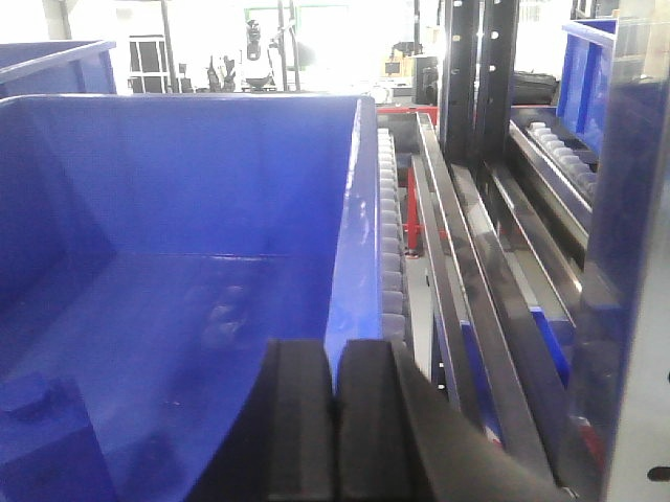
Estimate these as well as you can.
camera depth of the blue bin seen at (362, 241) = 23 cm
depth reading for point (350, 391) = 9 cm
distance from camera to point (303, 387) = 9 cm
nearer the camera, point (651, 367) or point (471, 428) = point (471, 428)
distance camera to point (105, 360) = 41 cm
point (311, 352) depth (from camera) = 10 cm
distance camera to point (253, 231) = 53 cm
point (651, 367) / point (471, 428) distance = 18 cm
